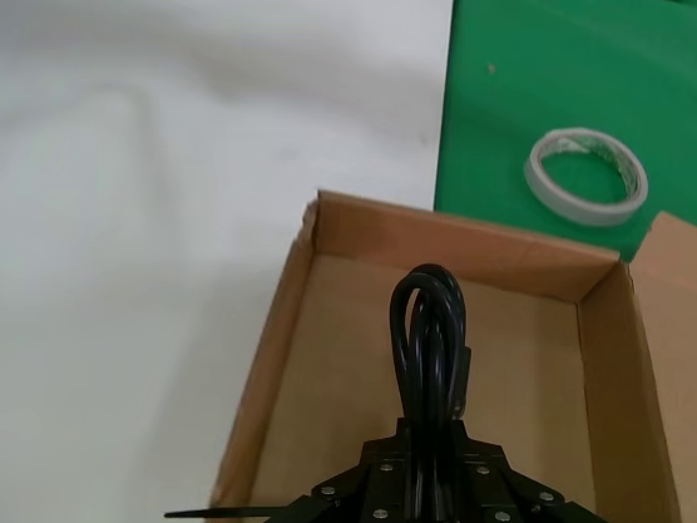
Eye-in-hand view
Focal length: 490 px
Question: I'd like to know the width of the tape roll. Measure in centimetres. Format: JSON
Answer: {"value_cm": 9.0}

